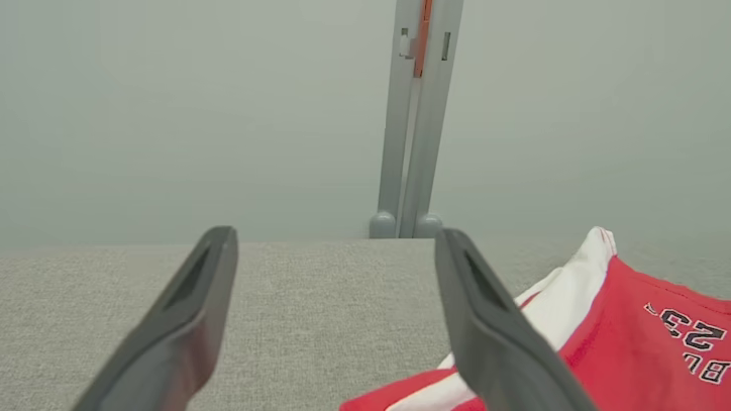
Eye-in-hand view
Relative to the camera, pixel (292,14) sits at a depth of 60 cm.
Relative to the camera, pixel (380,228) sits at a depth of 75 cm.
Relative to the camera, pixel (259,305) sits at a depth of 32 cm.
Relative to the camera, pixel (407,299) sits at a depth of 35 cm.
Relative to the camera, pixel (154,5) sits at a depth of 56 cm.
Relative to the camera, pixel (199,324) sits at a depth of 8 cm.
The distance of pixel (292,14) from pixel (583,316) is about 47 cm.
